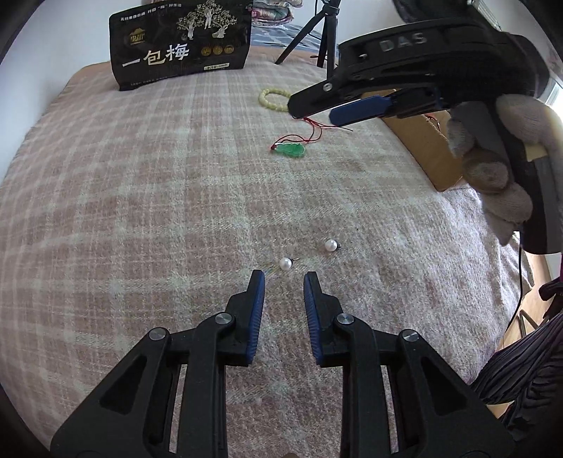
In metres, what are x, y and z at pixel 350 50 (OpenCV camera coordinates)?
(0.032, -0.080, 0.074)

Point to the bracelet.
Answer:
[273,99]

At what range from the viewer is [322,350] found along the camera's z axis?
0.064m

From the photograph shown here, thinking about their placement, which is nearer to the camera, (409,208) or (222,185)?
(222,185)

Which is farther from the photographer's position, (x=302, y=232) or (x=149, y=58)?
(x=149, y=58)

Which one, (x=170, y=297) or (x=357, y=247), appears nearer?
(x=170, y=297)

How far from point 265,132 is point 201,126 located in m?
0.071

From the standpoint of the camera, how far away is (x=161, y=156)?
172 millimetres

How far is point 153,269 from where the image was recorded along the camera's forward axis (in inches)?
4.89

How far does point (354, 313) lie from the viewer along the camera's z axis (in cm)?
13.5

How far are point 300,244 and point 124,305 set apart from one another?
13.3cm

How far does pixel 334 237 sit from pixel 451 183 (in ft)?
0.653

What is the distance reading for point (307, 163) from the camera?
202 millimetres

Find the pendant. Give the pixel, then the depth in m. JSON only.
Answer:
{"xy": [291, 149], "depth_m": 0.205}

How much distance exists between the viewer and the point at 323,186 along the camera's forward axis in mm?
190

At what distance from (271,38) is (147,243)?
0.863 meters

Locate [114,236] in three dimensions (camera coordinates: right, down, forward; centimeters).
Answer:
(-12.5, 1.1, 12.6)

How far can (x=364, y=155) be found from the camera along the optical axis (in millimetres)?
232

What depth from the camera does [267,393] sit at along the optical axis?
100 mm
